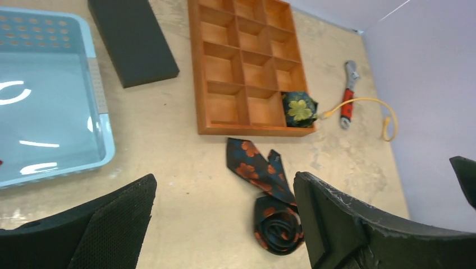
Operator: My fingers vs the wooden tray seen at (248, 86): how far apart, left to right in centimeters? Return JSON. Use signs: + is right.
Robot: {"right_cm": 2.3}
Operator: Project the fingertip-to-wooden tray vector onto the approach axis: how long is it in centimeters? Return JSON.
Robot: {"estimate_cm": 31.8}
